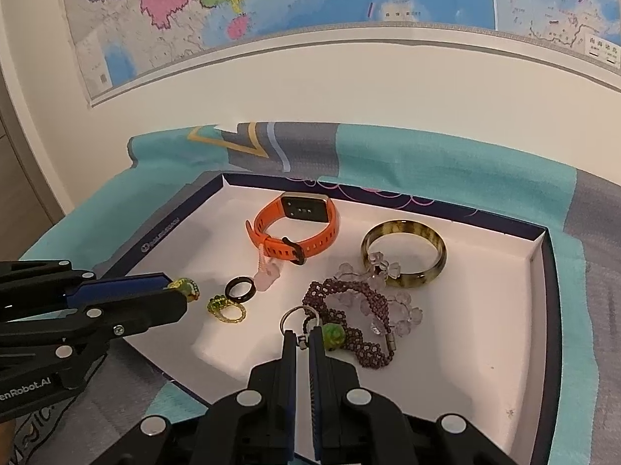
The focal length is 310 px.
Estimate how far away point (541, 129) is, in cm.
19.4
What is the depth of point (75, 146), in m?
0.708
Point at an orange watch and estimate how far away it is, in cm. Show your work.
Position in the image: (316, 208)
Opposite edges: (264, 249), (332, 202)
Size in the image = sqrt((332 - 264)**2 + (249 - 202)**2) = 83 px
True size ~ 6.4 cm
Depth = focal length * true size / size in the image = 310 * 6.4 / 83 = 23.9 cm
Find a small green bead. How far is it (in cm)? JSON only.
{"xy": [332, 331], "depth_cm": 16.4}
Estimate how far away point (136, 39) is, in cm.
34.1
